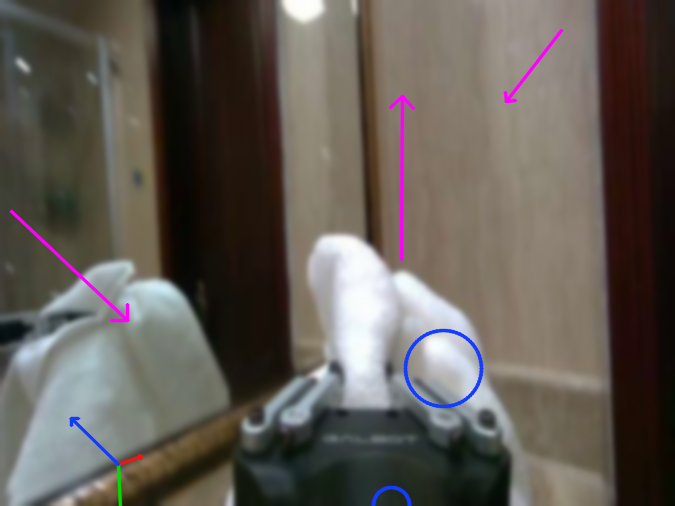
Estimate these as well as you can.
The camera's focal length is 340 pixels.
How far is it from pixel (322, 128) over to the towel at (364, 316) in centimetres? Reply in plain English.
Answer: Straight-line distance, pixel (322, 128) to the towel at (364, 316): 78.6 centimetres.
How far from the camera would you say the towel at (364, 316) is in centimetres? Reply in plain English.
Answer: The z-distance from the camera to the towel at (364, 316) is 21.5 centimetres.
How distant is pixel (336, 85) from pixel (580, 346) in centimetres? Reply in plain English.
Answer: As the crow flies, pixel (580, 346) to pixel (336, 85) is 70.4 centimetres.
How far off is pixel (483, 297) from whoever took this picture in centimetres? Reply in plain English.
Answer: By my estimate, pixel (483, 297) is 69.4 centimetres from the camera.
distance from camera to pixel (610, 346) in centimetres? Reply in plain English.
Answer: The camera sees pixel (610, 346) at a depth of 55.4 centimetres.
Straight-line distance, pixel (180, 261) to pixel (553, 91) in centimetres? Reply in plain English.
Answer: distance from pixel (180, 261) to pixel (553, 91) is roughly 129.4 centimetres
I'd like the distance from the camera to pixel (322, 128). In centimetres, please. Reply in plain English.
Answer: From the lens, pixel (322, 128) is about 94.2 centimetres away.
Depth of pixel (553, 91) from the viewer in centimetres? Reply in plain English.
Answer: Pixel (553, 91) is at a depth of 62.0 centimetres.
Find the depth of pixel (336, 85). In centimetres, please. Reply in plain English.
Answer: By my estimate, pixel (336, 85) is 91.5 centimetres from the camera.
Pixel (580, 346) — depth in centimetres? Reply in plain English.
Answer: The range from the camera to pixel (580, 346) is 59.6 centimetres.
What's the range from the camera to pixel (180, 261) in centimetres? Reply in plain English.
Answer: The camera depth at pixel (180, 261) is 137.0 centimetres.
